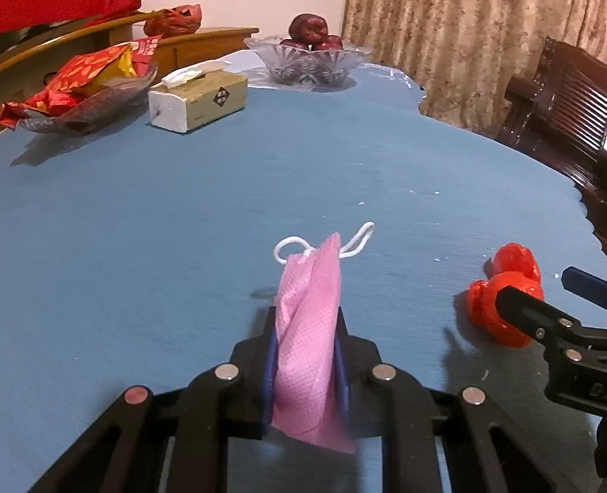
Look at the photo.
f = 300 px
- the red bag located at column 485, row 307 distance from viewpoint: 15.0 centimeters
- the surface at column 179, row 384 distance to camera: 13.4 centimeters
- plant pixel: no plant visible
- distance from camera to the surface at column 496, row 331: 14.3 centimeters
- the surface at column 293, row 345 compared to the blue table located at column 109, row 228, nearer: the surface at column 293, row 345
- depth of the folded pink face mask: 9.0 centimeters
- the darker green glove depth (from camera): no darker green glove visible
